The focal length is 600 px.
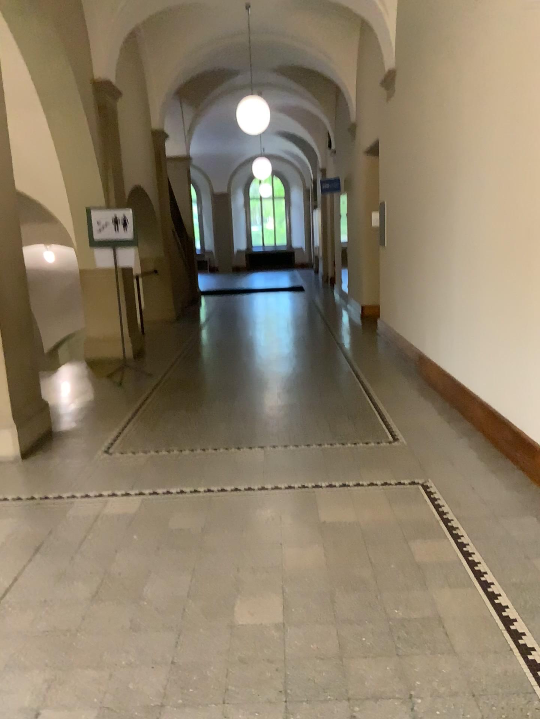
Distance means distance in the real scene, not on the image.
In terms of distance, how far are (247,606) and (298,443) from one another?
6.24ft

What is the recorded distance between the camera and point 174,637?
88.5 inches

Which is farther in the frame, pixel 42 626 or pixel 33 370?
pixel 33 370

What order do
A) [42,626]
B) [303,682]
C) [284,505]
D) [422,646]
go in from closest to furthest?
[303,682], [422,646], [42,626], [284,505]

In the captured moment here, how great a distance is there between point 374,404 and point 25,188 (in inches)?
126

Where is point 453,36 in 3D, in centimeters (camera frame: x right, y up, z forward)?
(142, 244, 463)

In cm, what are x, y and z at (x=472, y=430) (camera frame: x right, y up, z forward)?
(147, -56, 433)

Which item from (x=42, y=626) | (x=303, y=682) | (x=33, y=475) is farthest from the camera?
(x=33, y=475)

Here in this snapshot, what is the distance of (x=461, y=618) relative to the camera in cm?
227

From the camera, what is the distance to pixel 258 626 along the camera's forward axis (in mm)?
2287

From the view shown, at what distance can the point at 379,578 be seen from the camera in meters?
2.56

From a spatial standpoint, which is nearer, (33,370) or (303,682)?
(303,682)

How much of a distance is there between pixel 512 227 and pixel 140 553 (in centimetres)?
290

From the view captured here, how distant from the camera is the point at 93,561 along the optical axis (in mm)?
2801

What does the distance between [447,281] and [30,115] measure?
3.43 meters

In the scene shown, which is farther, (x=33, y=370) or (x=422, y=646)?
(x=33, y=370)

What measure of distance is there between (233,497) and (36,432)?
1806 mm

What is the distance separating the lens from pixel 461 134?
14.6ft

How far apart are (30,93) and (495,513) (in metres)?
4.38

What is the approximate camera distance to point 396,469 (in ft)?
12.3

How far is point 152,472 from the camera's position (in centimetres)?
387

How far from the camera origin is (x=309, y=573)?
2.63 metres

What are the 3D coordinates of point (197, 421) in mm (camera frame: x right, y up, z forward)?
(-573, -556, 4781)
